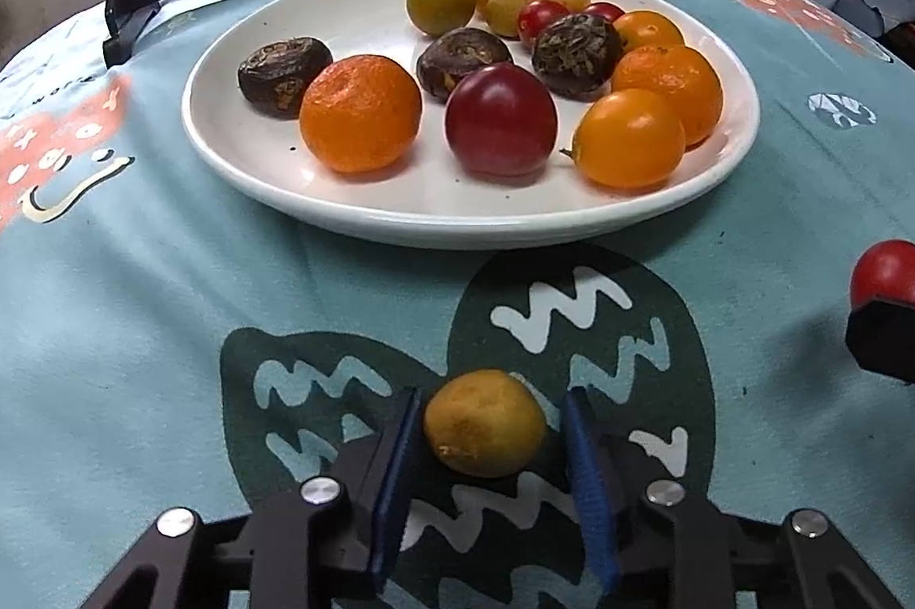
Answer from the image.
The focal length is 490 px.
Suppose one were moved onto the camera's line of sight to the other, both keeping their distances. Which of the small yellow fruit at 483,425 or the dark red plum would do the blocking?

the small yellow fruit

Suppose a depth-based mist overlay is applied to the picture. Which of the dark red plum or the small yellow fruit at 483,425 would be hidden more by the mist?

the dark red plum

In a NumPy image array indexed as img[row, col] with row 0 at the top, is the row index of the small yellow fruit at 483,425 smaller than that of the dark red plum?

no

